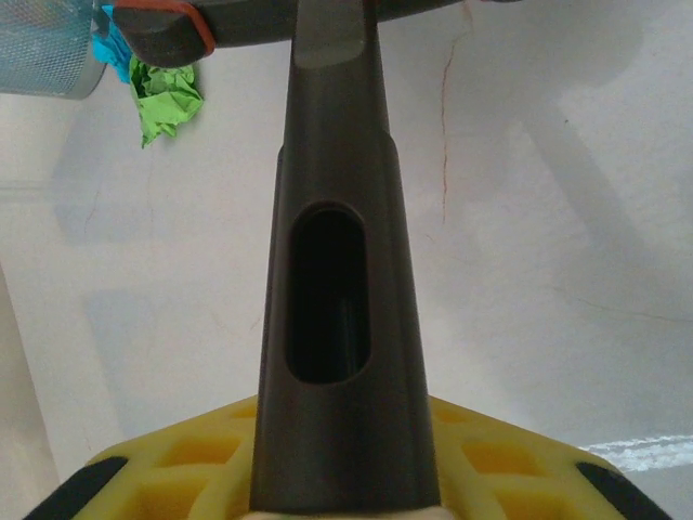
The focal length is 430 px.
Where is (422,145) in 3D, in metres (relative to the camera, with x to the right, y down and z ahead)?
(0.034, -0.050, 0.185)

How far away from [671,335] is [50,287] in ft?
2.19

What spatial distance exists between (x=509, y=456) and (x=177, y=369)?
1.113ft

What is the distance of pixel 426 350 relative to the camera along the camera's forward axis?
19.7cm

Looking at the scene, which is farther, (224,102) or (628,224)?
(224,102)

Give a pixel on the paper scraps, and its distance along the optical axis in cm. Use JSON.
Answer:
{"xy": [165, 101], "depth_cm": 27.4}

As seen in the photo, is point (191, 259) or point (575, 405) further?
point (191, 259)

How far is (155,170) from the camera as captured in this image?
1.117 ft

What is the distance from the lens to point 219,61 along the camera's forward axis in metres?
0.27

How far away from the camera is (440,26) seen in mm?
173

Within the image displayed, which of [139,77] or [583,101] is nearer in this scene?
[583,101]

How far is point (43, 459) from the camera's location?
718mm

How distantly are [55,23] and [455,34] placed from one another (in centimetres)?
32.2

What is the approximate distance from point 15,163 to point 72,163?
23.2 centimetres

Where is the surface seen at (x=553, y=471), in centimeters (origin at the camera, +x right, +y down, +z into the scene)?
(3.1, 3.1, 6.2)

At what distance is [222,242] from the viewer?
292 mm

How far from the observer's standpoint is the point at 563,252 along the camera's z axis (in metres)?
0.15

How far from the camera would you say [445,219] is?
18.2 cm
